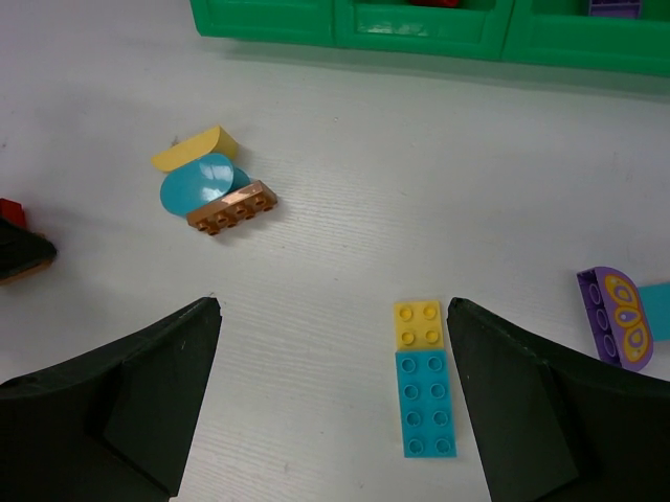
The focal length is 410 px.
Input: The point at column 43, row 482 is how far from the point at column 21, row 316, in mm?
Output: approx. 371 mm
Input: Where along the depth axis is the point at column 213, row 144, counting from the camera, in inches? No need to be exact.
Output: approx. 12 in
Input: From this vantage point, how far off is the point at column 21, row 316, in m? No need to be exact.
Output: approx. 0.36 m
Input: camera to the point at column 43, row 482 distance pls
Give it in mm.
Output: approx. 65 mm
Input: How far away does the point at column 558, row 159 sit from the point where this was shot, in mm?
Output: approx. 288 mm
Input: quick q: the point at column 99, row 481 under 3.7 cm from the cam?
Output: no
